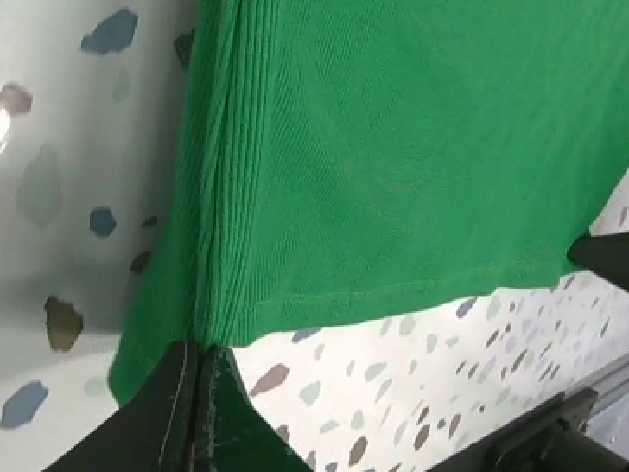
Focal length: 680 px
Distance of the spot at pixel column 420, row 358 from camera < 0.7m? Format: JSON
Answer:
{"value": true}
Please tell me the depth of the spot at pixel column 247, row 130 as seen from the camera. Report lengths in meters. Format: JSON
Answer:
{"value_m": 0.168}
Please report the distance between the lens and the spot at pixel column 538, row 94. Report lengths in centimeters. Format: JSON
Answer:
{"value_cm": 32.1}
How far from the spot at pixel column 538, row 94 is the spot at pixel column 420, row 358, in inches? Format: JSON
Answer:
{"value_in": 5.6}
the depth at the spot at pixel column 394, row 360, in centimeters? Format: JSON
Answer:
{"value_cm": 33.9}
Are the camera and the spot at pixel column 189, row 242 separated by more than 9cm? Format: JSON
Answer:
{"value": true}
